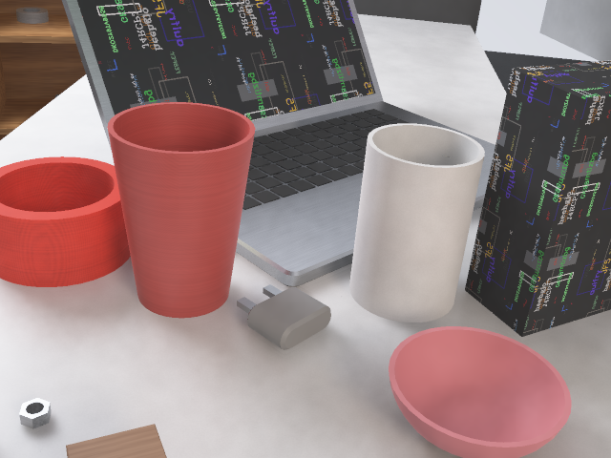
For this image, determine the depth of the nut @ (36, 408). Answer in centimetres. Roughly is fine. 36
Is the spot at (590, 124) at less than 68 centimeters from the camera? yes
Please determine how far apart the nut @ (36, 408) and the mug @ (413, 220) are. Answer in centimetres. Roughly is fine. 22
What's the length of the vector from the charger @ (285, 316) to the cup @ (181, 200), in centimetres? Roughly is fine. 9
